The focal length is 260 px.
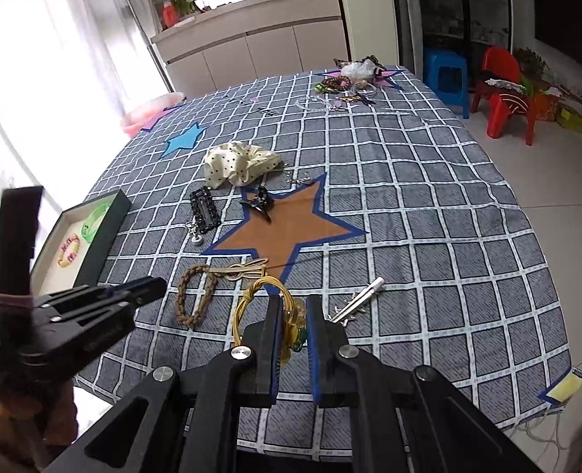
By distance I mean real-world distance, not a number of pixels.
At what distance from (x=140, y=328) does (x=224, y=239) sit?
0.438ft

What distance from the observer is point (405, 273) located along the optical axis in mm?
200

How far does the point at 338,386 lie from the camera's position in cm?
6.4

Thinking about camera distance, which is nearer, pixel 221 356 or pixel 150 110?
pixel 221 356

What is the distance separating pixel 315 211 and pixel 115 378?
0.28 m

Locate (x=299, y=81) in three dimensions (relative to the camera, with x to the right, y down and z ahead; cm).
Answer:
(1.9, -37.9, 54.2)

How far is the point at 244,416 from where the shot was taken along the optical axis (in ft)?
0.51

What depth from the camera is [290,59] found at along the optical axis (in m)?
1.29

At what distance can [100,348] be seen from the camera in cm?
10.1

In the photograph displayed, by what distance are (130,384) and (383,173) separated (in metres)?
0.36

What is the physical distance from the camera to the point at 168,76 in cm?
130.9

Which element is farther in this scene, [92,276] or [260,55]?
[260,55]

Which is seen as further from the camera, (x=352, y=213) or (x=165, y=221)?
(x=165, y=221)

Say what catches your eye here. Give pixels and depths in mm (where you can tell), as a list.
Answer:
- checked tablecloth [423,213]: 232 mm
- yellow cord necklace [257,304]
- braided brown bracelet [193,298]
- brown star [286,231]: 255 mm

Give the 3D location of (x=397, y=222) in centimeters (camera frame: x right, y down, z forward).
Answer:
(10.3, -1.4, 23.3)

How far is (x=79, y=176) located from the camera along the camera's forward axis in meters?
0.77

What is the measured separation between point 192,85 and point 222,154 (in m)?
1.55

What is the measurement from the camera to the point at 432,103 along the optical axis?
0.38 meters
